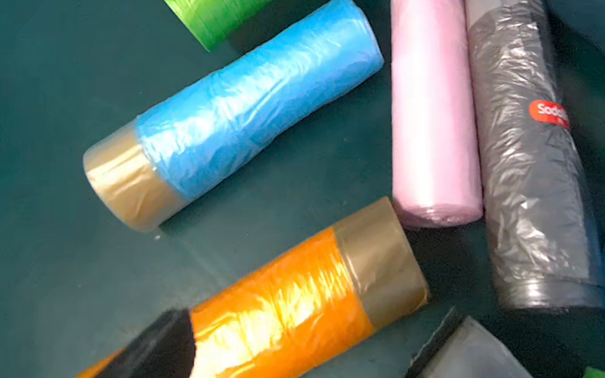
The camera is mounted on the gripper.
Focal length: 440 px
camera depth of the pink roll near column 433, row 100 - 8.0 inches
the orange roll near column 292, row 321 depth - 7.5 inches
3D distance between the blue roll near column 250, row 107 and the pink roll near column 433, row 100 - 3.7 inches
distance from camera to the blue roll near column 250, row 107 - 9.1 inches
true distance the orange roll near column 292, row 321 to the grey roll near column 526, row 141 - 4.7 inches
sensor-to-point at column 215, row 122 distance - 9.1 inches
